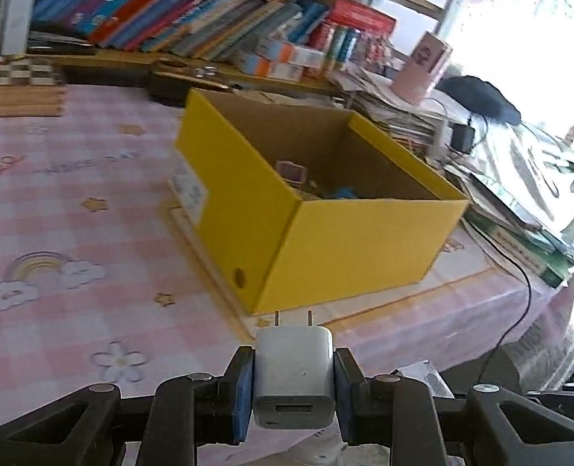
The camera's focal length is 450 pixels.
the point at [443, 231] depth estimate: 46 cm
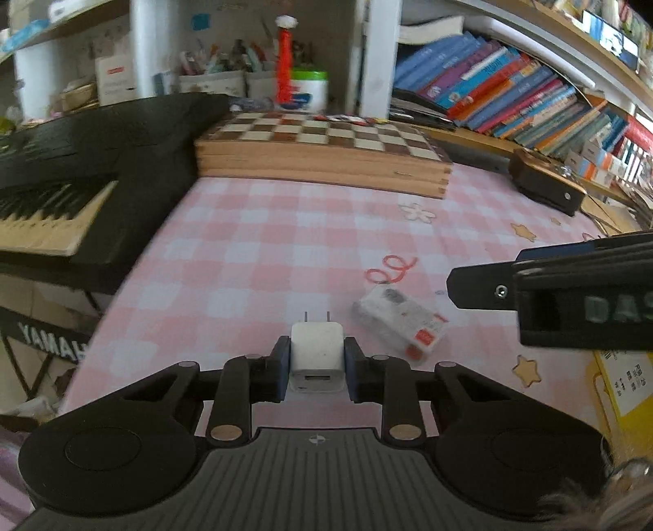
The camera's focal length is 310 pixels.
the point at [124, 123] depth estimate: 35 cm
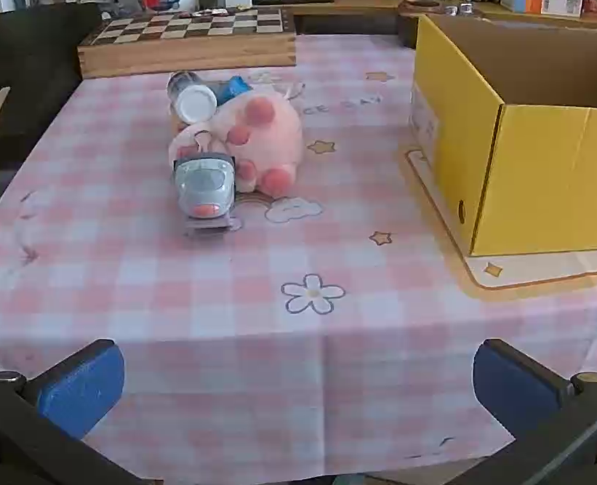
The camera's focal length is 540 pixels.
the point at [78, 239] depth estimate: 40 cm
